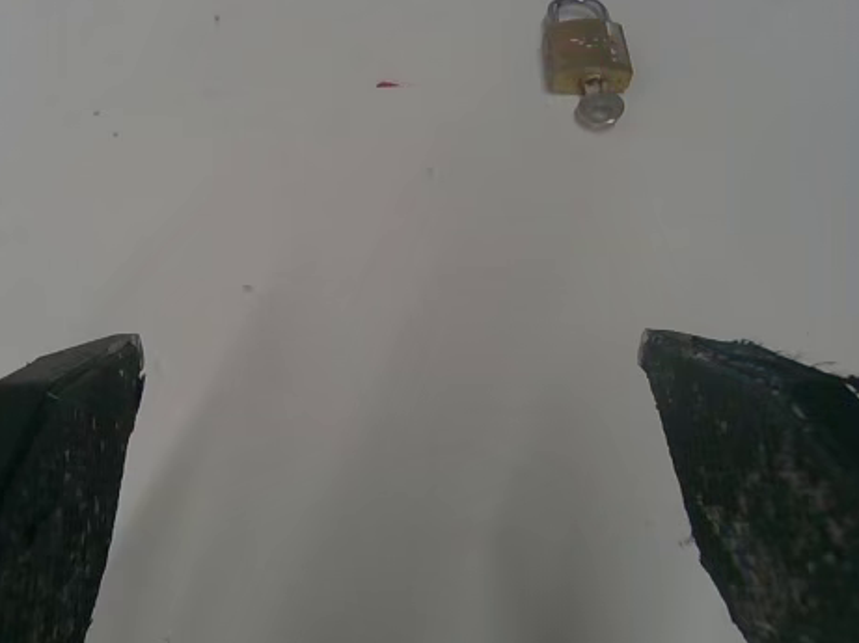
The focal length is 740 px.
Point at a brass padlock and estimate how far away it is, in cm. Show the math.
Location: (586, 54)
Opposite edges: (543, 62), (630, 62)
Size in the image = 630 - 543 = 87 px
Actual size ≈ 2.4 cm
Depth = focal length · actual size / size in the image = 740 · 2.4 / 87 = 20.4 cm
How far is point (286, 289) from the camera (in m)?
0.177
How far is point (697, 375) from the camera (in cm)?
8.9
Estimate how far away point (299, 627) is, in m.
0.134
